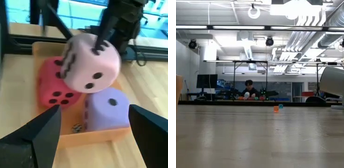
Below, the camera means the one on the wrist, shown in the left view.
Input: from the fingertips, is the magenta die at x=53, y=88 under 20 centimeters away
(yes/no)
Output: yes
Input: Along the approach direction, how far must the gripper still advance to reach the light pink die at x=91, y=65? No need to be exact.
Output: 0.12 meters
